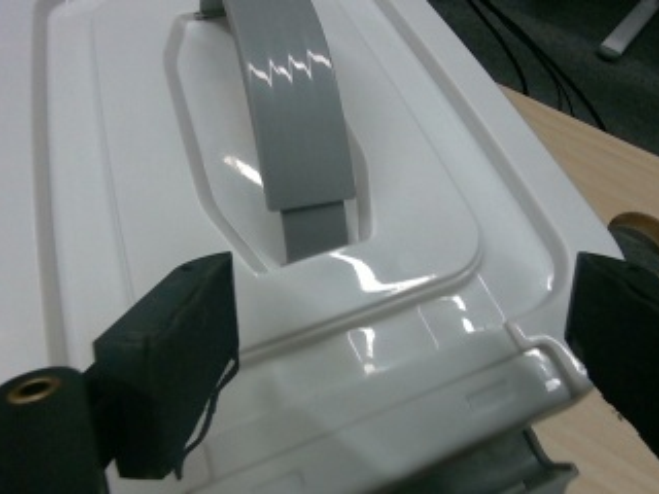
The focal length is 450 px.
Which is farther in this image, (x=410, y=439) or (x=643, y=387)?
(x=410, y=439)

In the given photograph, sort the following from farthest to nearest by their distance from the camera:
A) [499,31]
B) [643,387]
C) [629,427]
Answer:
[499,31]
[629,427]
[643,387]

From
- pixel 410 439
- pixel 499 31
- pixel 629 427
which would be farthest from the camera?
pixel 499 31

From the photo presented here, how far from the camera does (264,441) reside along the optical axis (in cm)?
10.1

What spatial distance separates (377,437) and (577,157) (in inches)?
11.76

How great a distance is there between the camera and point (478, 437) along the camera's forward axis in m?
0.101

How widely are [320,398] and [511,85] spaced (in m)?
1.421

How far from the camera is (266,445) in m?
0.100

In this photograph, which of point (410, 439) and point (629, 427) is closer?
point (410, 439)

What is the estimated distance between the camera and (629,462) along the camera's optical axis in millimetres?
213

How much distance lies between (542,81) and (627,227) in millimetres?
1214

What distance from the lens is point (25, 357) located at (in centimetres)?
10.1

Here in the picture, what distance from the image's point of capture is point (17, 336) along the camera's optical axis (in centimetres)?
11.0

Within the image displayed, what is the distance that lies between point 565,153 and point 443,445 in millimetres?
290

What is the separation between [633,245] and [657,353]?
0.267m

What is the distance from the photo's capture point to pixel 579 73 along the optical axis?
1326 millimetres

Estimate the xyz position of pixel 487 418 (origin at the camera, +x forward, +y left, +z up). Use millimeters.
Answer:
(102, -37, -40)

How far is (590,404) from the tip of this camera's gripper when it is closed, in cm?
18.4

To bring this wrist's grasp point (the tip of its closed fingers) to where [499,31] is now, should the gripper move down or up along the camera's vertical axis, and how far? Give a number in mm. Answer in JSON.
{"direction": "up", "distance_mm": 722}

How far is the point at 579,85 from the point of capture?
4.251 feet

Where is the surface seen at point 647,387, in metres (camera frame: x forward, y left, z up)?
(0.069, -0.052, -0.023)

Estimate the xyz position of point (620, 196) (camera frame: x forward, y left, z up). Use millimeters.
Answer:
(298, -205, 36)

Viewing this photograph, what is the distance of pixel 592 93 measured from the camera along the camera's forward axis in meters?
1.278

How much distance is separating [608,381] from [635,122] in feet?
4.766

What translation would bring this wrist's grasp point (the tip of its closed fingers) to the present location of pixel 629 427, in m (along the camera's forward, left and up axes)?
(0.110, -0.139, -0.086)

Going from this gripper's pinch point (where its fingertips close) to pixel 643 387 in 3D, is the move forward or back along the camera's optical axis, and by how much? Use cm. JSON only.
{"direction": "back", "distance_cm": 4.2}

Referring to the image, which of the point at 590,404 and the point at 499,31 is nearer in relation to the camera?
the point at 590,404
